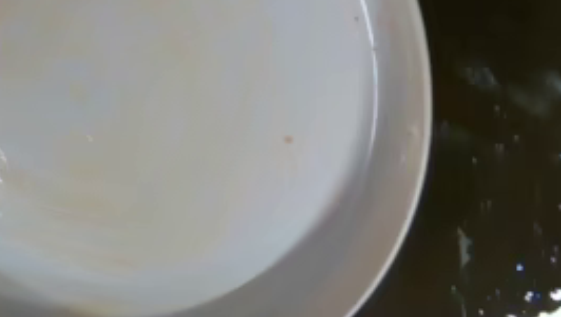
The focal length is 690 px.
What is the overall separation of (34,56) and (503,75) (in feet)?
0.40

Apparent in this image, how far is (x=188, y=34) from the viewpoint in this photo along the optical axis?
6.95 inches

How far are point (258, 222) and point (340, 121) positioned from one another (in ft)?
0.13

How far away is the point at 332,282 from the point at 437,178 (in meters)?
0.04

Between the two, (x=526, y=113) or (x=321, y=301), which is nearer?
(x=526, y=113)

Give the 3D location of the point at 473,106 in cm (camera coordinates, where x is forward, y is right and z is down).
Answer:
(17.4, 4.9, -1.3)

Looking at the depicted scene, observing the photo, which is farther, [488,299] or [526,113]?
[488,299]

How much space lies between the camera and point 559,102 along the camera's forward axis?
17.0 centimetres

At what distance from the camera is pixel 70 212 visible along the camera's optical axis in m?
0.21

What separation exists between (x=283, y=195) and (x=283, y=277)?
0.03 m

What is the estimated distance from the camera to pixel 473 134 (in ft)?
0.58

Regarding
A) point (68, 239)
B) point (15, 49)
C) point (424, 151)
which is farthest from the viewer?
point (68, 239)

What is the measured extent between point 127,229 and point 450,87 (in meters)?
0.10

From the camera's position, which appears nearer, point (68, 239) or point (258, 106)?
point (258, 106)

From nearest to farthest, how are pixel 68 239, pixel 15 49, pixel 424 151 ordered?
pixel 424 151, pixel 15 49, pixel 68 239

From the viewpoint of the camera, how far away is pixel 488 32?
165 mm

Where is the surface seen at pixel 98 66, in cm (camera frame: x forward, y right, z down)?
(18.4, -4.9, -2.5)

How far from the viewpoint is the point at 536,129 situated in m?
0.17

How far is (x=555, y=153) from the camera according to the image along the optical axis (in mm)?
176

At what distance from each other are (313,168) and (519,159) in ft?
0.18

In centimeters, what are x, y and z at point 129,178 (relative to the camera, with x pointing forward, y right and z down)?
(19.7, -4.4, 0.6)

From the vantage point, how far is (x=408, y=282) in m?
0.20

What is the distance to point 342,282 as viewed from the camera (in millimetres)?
188
